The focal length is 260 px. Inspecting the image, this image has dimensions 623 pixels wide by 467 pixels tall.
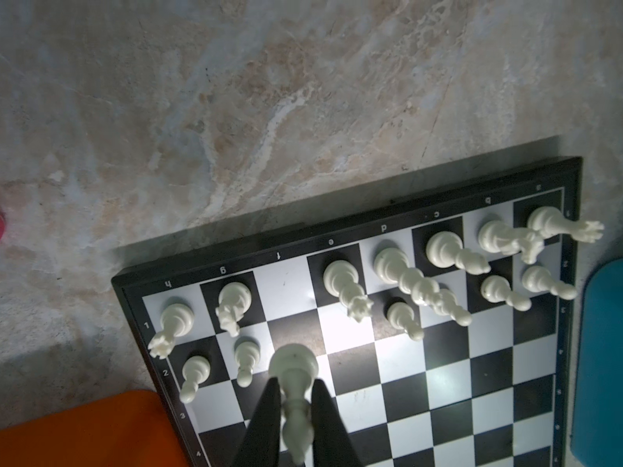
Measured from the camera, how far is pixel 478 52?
160mm

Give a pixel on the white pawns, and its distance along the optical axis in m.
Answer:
[246, 355], 0.151 m

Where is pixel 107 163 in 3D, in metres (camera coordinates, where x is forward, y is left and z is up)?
(0.141, 0.114, 0.037)

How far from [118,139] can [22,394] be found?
173 millimetres

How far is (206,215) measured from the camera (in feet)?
0.509

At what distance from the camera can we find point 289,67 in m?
0.146

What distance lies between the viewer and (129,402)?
0.163 metres

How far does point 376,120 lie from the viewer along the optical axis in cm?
15.9

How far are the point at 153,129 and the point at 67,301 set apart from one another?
4.46 inches

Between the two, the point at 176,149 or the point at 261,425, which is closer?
the point at 261,425

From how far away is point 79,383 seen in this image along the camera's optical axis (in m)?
0.165

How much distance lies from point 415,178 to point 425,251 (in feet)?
0.141

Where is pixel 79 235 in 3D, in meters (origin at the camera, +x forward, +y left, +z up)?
(0.146, 0.137, -0.001)

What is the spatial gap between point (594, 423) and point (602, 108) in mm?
220

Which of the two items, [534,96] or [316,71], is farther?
[534,96]

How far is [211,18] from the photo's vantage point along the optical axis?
0.135 m

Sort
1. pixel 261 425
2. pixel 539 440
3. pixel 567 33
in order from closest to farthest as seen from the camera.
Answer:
pixel 261 425 < pixel 567 33 < pixel 539 440

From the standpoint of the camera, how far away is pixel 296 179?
15.9 cm
